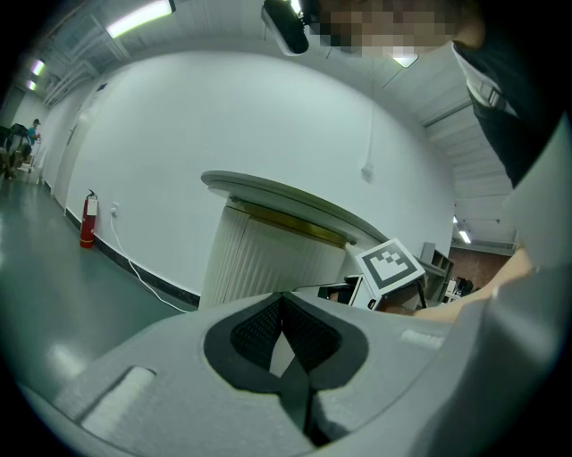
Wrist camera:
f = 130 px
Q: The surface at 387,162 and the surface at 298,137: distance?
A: 765 mm
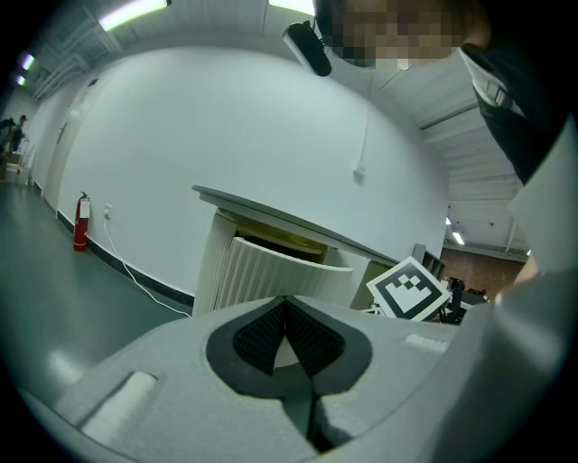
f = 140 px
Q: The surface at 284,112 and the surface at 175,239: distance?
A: 1117 mm
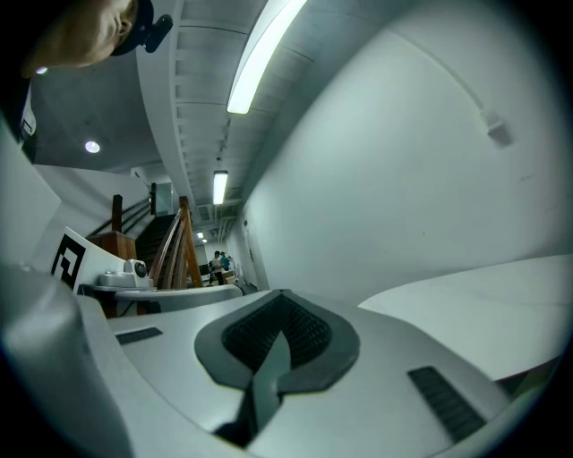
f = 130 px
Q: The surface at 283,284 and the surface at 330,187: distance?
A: 1698 mm
